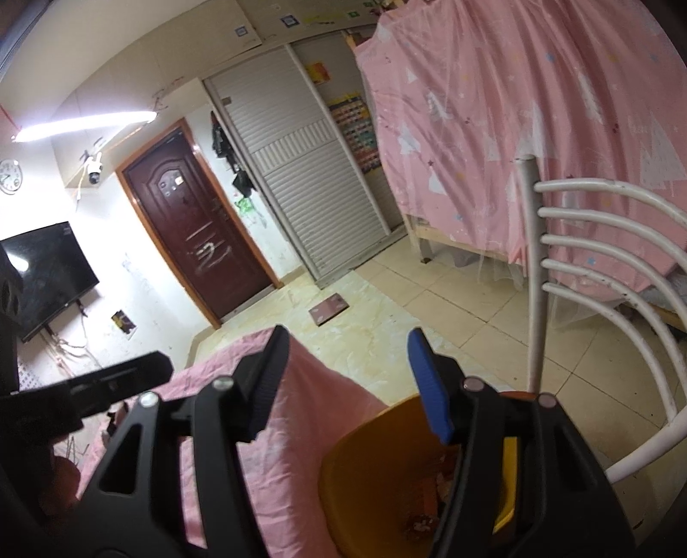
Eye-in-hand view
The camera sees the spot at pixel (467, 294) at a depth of 133 cm.
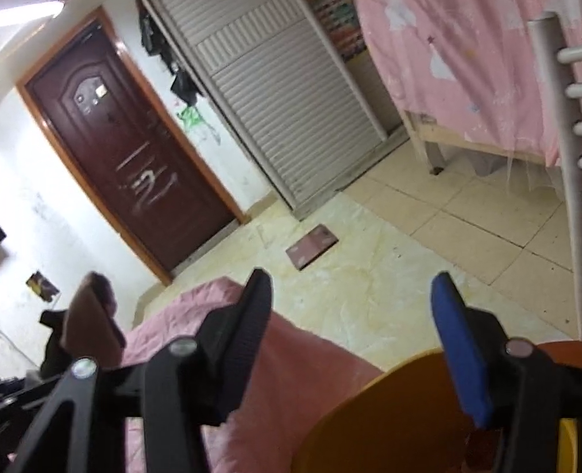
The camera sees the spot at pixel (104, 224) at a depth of 252 cm.
